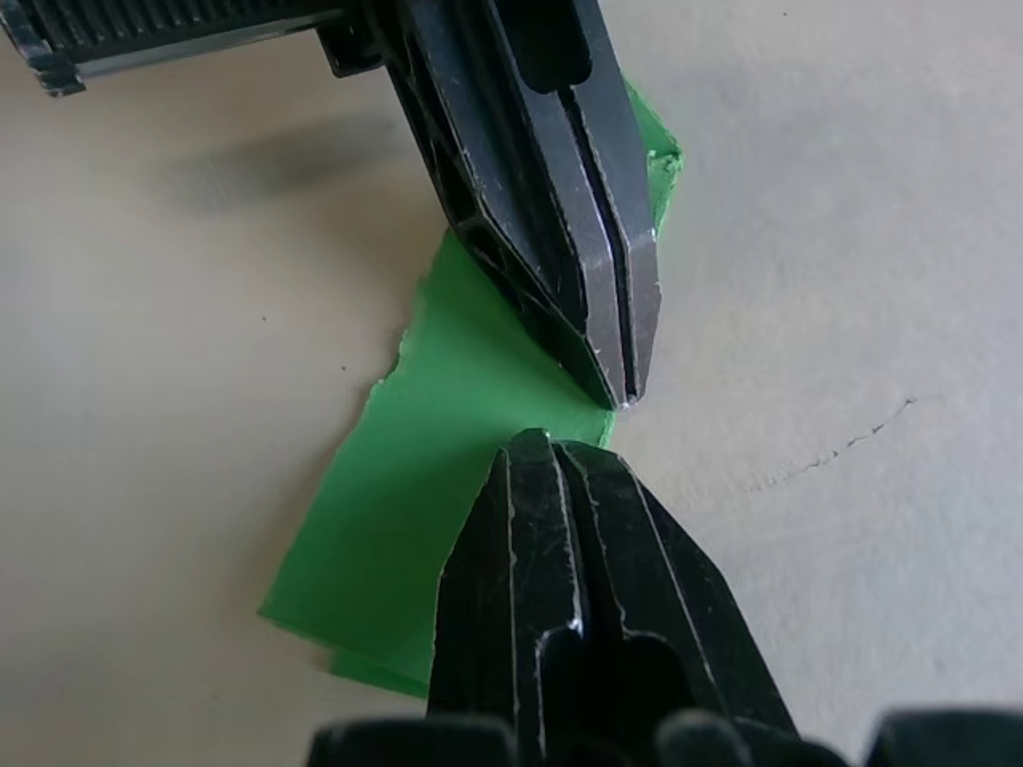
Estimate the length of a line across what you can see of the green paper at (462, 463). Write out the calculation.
Real size ≈ 6.3 cm
Opposite edges: (355, 678), (527, 336)
Size in pixels = √((527 - 355)² + (678 - 336)²) = 383 px
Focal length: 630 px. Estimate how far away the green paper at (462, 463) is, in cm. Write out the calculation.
Depth = focal length · real size / size in pixels = 630 · 6.3 / 383 = 10.4 cm
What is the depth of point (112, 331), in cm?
10.9
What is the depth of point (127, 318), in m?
0.110
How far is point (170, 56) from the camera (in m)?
0.088
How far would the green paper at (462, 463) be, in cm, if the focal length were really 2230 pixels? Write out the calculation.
Depth = focal length · real size / size in pixels = 2230 · 6.3 / 383 = 36.7 cm
